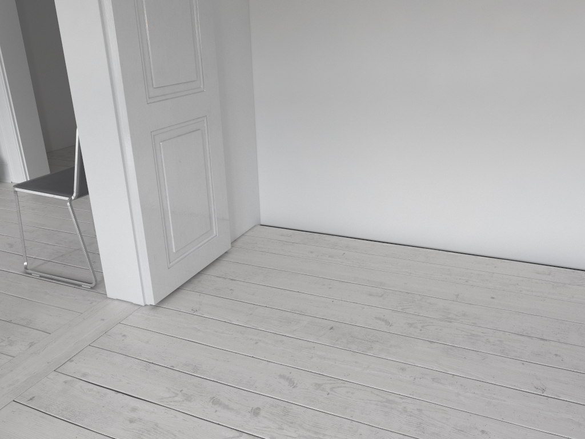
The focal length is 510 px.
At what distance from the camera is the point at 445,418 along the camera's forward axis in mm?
1582

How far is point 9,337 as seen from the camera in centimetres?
208

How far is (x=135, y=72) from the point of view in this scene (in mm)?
1955

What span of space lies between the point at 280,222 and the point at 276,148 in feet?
1.55

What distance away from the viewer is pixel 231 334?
6.73 feet

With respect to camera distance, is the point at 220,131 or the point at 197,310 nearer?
the point at 197,310

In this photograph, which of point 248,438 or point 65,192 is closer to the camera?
point 248,438

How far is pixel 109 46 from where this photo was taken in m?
1.90

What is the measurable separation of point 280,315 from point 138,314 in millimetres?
625

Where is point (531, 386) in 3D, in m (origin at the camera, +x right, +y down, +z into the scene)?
(0.81, 0.57, 1.71)

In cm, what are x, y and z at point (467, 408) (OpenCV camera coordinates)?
(56, 61, 162)

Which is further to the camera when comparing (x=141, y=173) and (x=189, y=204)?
(x=189, y=204)

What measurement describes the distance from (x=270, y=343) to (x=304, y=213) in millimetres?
1233

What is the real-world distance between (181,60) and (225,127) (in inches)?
22.4

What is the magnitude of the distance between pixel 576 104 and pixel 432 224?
2.95 feet

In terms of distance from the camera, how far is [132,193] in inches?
81.5

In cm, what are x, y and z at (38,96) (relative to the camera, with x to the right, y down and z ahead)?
(-256, -123, 512)

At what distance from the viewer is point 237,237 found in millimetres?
2992

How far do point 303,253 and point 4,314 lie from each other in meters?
1.45

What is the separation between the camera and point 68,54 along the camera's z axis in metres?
1.98

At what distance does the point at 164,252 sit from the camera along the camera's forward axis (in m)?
2.26

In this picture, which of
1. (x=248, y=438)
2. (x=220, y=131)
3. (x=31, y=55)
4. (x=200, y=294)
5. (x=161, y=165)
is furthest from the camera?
(x=31, y=55)

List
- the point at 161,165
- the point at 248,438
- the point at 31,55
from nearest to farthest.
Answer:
the point at 248,438 < the point at 161,165 < the point at 31,55
